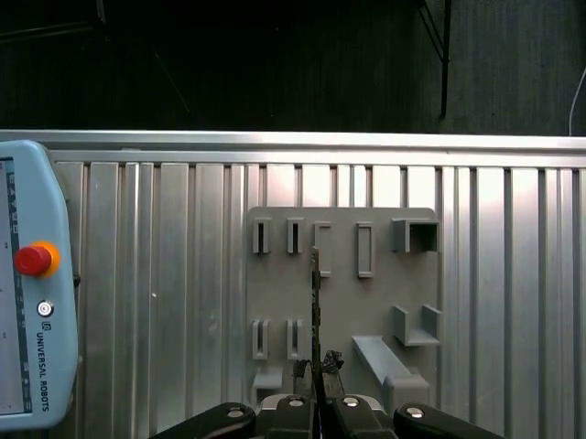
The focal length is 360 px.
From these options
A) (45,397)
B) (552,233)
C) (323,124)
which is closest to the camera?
(45,397)

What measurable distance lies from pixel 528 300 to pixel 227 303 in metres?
0.34

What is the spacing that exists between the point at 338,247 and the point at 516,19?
1368mm

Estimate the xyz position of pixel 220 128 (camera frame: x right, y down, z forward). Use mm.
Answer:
(-244, -329, 1241)

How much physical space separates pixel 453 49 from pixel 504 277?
3.696 ft

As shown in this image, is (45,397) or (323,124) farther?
(323,124)

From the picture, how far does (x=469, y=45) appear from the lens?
1256 millimetres

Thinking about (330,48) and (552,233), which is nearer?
(552,233)

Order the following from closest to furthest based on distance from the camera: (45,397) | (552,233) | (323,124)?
1. (45,397)
2. (552,233)
3. (323,124)

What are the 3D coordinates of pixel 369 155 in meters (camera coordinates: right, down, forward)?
(0.088, -0.077, 0.410)

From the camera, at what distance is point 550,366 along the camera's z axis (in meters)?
0.41

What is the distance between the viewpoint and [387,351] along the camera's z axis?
35.2cm

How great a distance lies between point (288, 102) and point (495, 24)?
2.573 ft

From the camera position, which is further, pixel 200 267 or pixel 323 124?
pixel 323 124

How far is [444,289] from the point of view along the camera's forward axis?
1.324ft

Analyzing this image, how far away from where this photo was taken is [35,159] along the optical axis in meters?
0.36

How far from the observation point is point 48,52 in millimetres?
1253

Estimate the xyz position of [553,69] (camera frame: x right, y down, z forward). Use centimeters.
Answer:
(92.0, -54.4, 126.1)

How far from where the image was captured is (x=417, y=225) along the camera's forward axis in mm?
377

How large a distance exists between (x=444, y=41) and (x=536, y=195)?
0.86 meters

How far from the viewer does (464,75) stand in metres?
1.25

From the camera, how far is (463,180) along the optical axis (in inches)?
16.13
